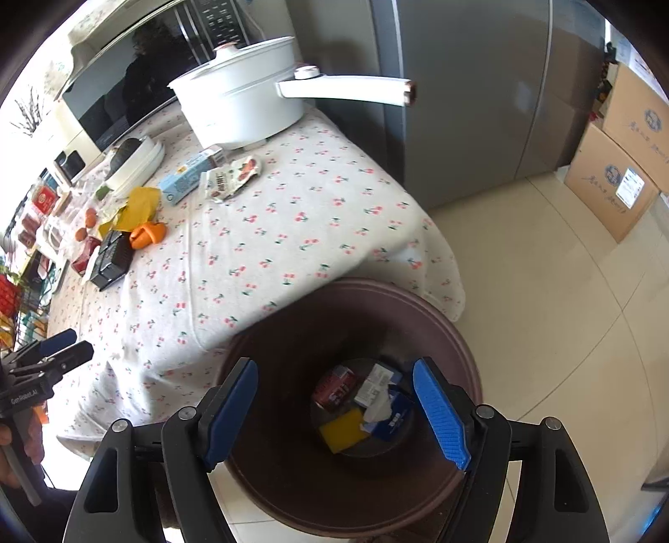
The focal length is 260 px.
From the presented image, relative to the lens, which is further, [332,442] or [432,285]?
[332,442]

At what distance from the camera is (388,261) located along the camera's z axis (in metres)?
0.258

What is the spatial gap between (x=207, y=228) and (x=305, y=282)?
16.9 cm

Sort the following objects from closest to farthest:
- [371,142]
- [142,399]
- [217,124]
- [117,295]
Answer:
[142,399]
[117,295]
[217,124]
[371,142]

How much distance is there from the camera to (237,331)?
22.9cm

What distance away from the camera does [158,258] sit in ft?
0.940

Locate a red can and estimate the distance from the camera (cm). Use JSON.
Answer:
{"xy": [335, 389], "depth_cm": 43.0}

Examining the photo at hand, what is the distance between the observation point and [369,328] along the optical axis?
33.8 cm

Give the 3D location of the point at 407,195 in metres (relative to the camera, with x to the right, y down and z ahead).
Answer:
(0.079, -0.111, 0.267)

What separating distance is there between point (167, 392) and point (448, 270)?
1.301 ft

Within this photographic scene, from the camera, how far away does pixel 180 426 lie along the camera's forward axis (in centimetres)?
6.2

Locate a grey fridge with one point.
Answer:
(481, 92)

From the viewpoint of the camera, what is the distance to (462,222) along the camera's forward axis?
587 millimetres

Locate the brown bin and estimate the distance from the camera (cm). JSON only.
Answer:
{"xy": [293, 480], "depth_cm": 24.4}

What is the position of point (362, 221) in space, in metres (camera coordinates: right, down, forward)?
(0.026, -0.074, 0.253)

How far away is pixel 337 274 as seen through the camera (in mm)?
236

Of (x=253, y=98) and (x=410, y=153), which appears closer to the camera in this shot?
(x=253, y=98)

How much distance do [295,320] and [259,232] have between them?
106 millimetres

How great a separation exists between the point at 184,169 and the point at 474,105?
52.9 centimetres

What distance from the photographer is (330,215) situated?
26.4 cm
